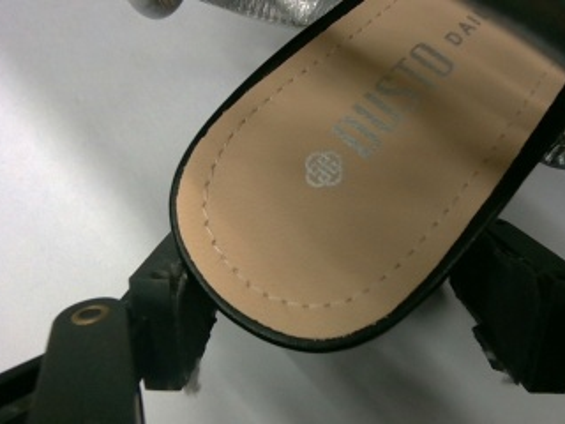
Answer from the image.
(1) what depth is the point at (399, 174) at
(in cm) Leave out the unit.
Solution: 7.2
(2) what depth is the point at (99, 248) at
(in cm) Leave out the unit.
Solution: 12.9
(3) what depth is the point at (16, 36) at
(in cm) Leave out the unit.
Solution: 15.6
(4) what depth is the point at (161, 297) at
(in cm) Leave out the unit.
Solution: 7.0
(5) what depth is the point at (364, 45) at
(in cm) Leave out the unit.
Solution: 8.2
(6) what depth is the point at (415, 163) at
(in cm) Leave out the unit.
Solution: 7.3
